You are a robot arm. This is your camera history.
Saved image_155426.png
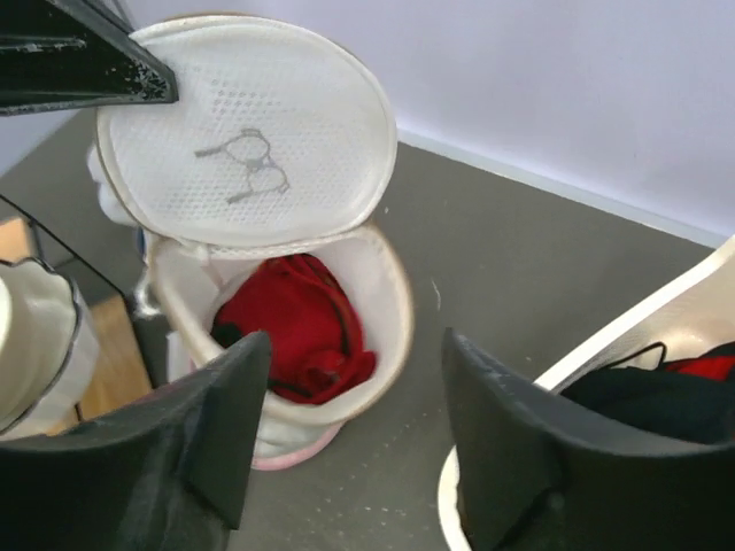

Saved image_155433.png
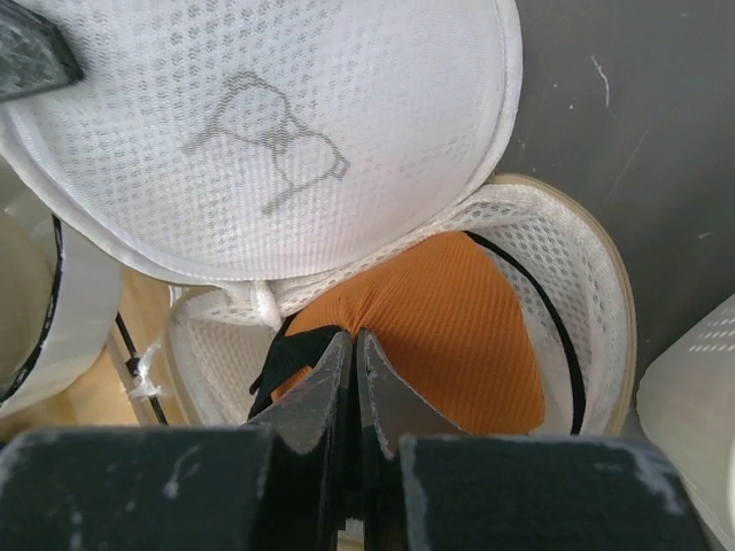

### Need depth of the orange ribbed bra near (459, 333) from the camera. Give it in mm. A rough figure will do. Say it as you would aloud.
one hundred fifty-two millimetres

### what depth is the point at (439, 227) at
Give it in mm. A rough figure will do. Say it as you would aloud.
one hundred eighty-four millimetres

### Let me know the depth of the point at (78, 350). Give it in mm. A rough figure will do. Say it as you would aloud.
two hundred nine millimetres

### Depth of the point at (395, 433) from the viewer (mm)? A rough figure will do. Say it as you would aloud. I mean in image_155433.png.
seventy-two millimetres

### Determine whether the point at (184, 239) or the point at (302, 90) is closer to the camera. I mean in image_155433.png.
the point at (302, 90)

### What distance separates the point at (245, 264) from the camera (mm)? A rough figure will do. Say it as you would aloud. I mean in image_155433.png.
one hundred eighty-one millimetres

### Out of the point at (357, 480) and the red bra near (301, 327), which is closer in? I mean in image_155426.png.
the red bra near (301, 327)

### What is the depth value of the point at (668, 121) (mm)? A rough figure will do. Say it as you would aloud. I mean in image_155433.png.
three hundred five millimetres

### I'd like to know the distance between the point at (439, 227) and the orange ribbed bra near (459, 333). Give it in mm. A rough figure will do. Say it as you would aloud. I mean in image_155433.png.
fifty-one millimetres

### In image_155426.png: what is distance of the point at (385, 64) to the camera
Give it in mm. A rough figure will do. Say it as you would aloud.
five hundred ninety-six millimetres

